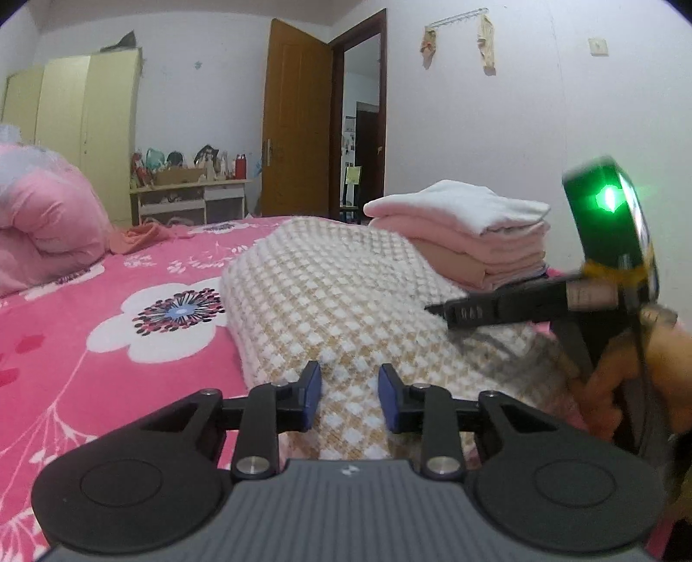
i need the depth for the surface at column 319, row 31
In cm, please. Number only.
217
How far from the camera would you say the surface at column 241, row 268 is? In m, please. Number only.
0.28
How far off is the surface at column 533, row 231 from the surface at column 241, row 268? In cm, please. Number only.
47
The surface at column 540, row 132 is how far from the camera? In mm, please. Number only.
1108
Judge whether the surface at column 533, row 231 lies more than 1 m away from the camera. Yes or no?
No.
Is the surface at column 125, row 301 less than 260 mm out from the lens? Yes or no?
No.
